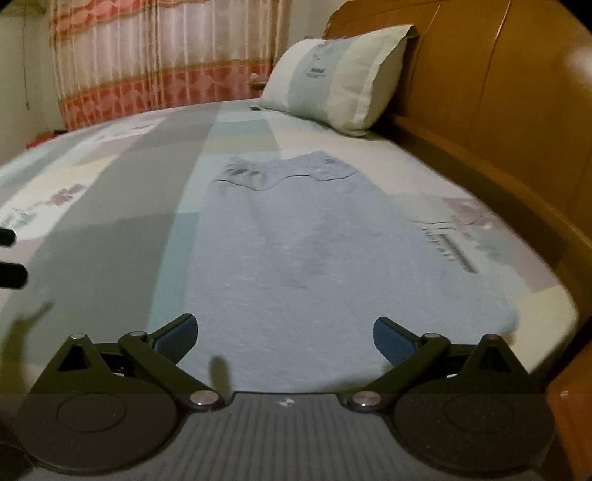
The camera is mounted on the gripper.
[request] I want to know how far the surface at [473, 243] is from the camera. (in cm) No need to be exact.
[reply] It's roughly 28 centimeters from the lens.
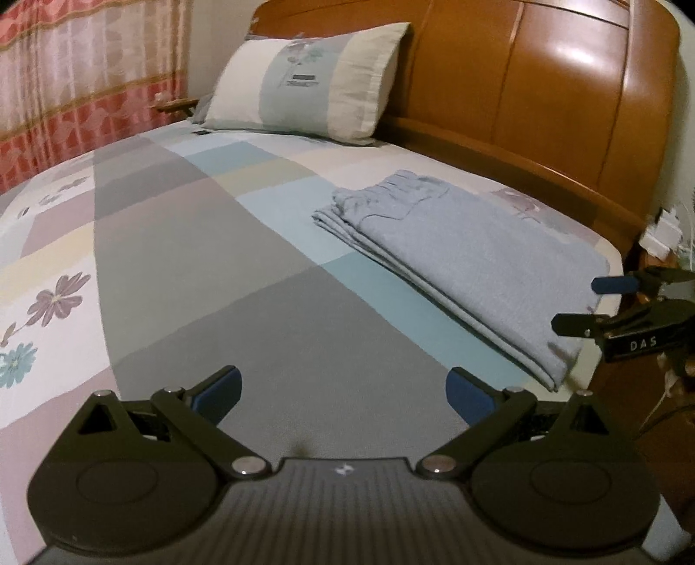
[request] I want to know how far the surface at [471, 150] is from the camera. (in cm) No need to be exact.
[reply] It's roughly 63 centimeters from the lens.
